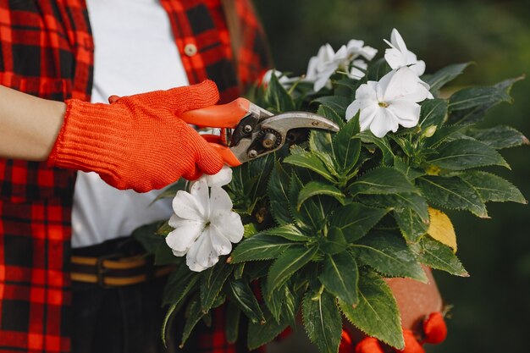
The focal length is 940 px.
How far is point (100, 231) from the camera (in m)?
1.092
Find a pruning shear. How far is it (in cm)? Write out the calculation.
Pixel: (251, 129)
Edges: (184, 120), (338, 129)
Size in the image = sqrt((338 - 184)**2 + (129 - 120)**2) = 154 px
Actual size ~ 15.6 cm
Depth = focal length * actual size / size in the image = 940 * 15.6 / 154 = 95.2 cm
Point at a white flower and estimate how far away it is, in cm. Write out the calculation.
Pixel: (203, 226)
Edges: (199, 271), (205, 182)
Size in the image = sqrt((205 - 199)**2 + (271 - 182)**2) = 89 px
Actual size ~ 8.9 cm
Depth = focal length * actual size / size in the image = 940 * 8.9 / 89 = 94.0 cm
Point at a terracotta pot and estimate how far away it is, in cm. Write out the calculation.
Pixel: (411, 302)
Edges: (352, 337), (437, 286)
Size in the image = sqrt((437 - 352)**2 + (337 - 286)**2) = 99 px
Actual size ~ 10.4 cm
Depth = focal length * actual size / size in the image = 940 * 10.4 / 99 = 98.7 cm
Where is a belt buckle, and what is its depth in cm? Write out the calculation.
Pixel: (105, 270)
Edges: (100, 286), (109, 254)
Size in the image = sqrt((109 - 100)**2 + (286 - 254)**2) = 33 px
Actual size ~ 3.9 cm
Depth = focal length * actual size / size in the image = 940 * 3.9 / 33 = 111.1 cm
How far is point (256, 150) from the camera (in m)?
0.962
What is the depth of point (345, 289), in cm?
87.0
